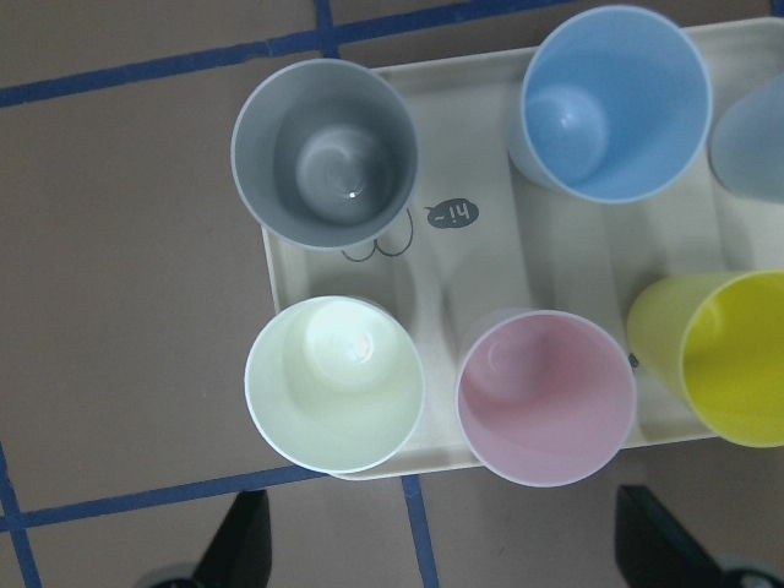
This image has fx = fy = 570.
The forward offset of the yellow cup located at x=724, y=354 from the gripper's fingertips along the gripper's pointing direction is 13 centimeters.
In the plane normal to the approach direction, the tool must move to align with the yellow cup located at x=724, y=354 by 15 centimeters right and 1 centimeter up.
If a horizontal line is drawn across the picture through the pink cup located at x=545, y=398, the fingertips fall below it.
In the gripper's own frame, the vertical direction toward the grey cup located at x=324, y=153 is up.
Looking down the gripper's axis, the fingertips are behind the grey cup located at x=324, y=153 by 16 centimeters.
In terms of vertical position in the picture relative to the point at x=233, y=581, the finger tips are further up.
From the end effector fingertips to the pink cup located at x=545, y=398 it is 14 centimeters.
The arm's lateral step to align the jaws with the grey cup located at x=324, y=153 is 5 centimeters left.
